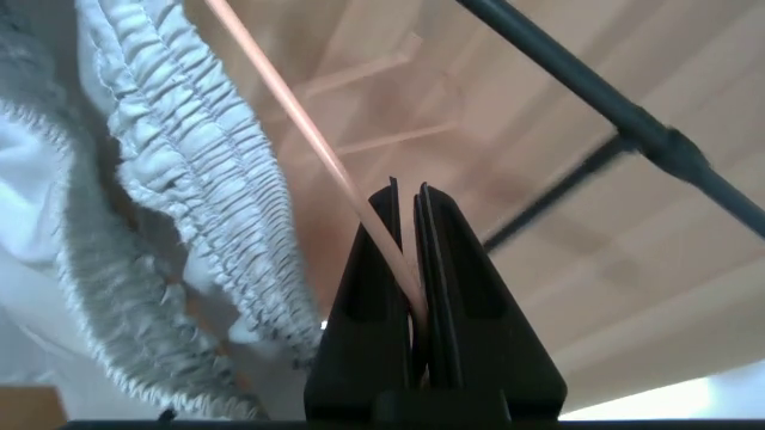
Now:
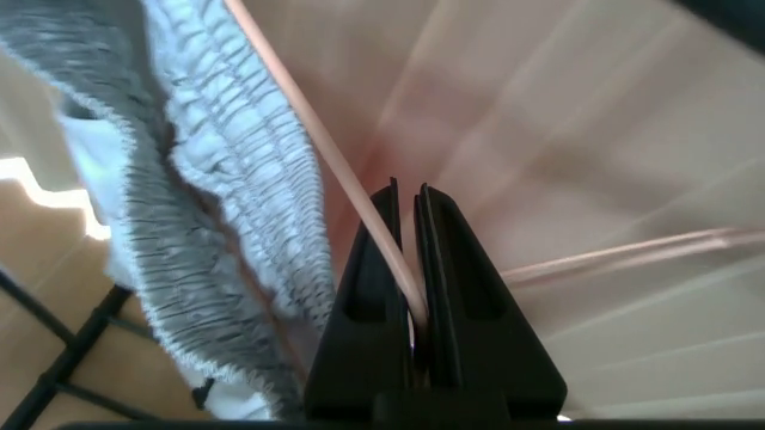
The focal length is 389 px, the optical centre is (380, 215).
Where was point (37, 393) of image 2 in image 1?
out of view
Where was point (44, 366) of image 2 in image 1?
out of view
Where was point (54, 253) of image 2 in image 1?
out of view
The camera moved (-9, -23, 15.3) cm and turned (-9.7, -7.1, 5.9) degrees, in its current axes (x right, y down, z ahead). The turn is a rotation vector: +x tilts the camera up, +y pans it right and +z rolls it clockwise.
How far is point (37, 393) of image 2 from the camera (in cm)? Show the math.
Same point in image 1: out of view, so can't triangulate
Depth: about 75.1 cm
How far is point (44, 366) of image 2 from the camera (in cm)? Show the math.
Same point in image 1: out of view, so can't triangulate
Depth: about 77.2 cm
